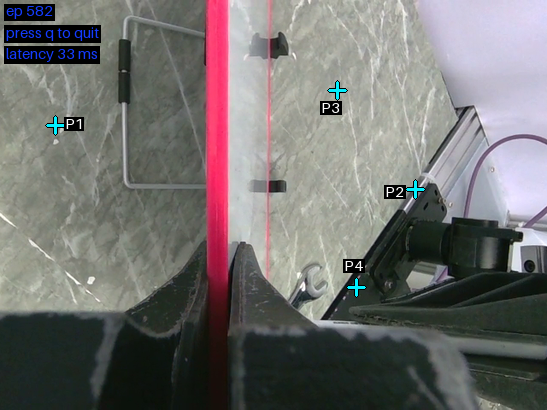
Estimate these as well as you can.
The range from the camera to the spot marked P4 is 0.526m.
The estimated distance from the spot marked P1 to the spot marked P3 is 0.337m.
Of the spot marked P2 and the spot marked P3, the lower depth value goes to the spot marked P3.
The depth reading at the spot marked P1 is 0.287m.
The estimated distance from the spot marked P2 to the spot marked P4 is 0.194m.
